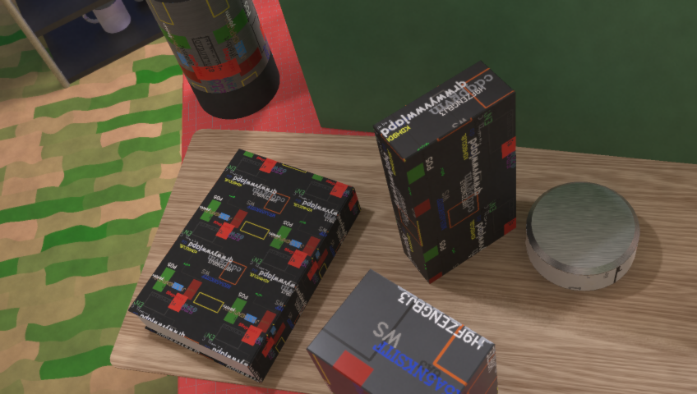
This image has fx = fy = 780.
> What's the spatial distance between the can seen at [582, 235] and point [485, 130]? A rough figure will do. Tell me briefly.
Around 137 mm.
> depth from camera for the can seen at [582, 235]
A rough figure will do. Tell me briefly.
That's 596 mm.
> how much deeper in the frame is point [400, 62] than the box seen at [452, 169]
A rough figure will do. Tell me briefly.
Depth difference is 109 mm.
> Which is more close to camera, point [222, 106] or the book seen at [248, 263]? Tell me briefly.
That's the book seen at [248, 263].
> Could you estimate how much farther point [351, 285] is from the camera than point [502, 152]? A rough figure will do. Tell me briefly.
by 95 mm
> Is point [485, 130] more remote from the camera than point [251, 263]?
no
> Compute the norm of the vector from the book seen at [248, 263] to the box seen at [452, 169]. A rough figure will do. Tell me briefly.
About 199 mm, straight-line.
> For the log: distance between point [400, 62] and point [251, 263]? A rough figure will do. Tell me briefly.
I get 206 mm.
